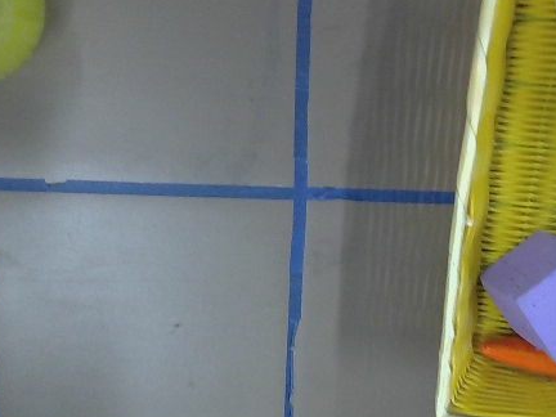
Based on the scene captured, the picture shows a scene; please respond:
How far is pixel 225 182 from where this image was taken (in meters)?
0.463

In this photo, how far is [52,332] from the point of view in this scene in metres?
0.495

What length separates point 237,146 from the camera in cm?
45.7

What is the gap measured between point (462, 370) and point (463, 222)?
0.399 ft

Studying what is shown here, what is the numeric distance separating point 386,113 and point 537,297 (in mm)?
170

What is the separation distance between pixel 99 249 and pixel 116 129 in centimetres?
9.5

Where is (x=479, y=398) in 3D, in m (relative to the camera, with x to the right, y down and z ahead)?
(0.149, 0.140, 0.426)

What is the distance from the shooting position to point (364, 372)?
1.602 feet

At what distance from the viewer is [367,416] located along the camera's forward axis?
1.629 ft

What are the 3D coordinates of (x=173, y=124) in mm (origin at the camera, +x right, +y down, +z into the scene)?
(-78, -63, 456)

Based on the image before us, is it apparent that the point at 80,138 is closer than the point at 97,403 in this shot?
Yes

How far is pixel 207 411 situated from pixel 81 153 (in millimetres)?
234

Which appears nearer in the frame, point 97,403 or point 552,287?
point 552,287

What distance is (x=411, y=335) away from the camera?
480 mm

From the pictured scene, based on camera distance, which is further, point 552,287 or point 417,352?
point 417,352

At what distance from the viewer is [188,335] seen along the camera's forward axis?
0.489 m

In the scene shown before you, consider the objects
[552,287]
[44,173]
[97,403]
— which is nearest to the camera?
[552,287]

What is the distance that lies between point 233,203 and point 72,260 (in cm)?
13.6

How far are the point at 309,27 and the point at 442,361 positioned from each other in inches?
10.03

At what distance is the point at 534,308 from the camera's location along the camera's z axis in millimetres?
386

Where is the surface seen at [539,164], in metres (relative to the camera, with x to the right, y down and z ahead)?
(0.196, -0.033, 0.440)

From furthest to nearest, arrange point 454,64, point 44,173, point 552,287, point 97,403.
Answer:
point 97,403, point 44,173, point 454,64, point 552,287

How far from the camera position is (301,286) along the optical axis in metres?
0.476
